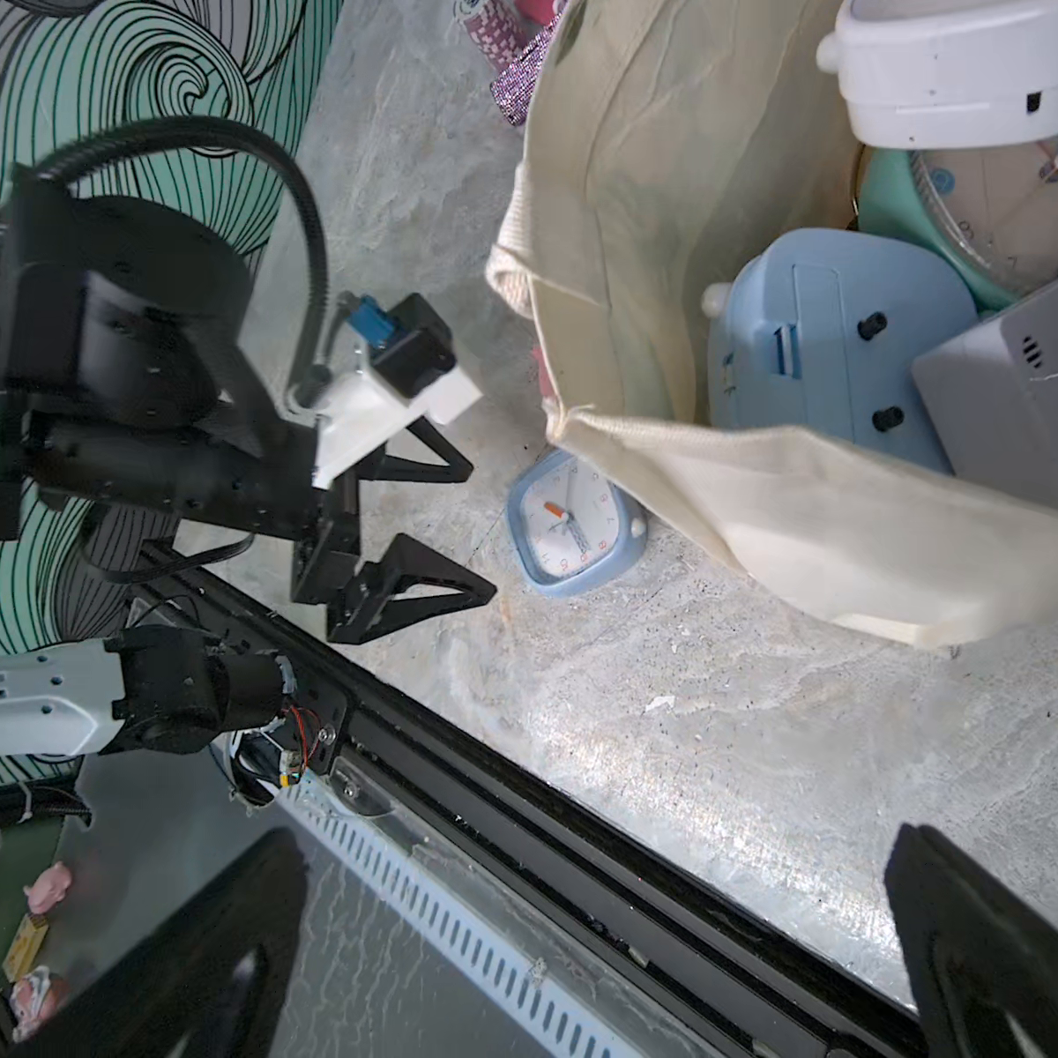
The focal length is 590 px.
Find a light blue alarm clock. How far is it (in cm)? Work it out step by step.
Location: (579, 526)
Edge pixels: (527, 470), (611, 578)
Size in the image = √((611 - 527)² + (578 - 470)²) = 137 px
Real size ≈ 10.0 cm
Depth = focal length × real size / size in the image = 590 × 10.0 / 137 = 43.1 cm
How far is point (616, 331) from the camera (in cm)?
19.8
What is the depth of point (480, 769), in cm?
45.0
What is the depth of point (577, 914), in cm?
39.8
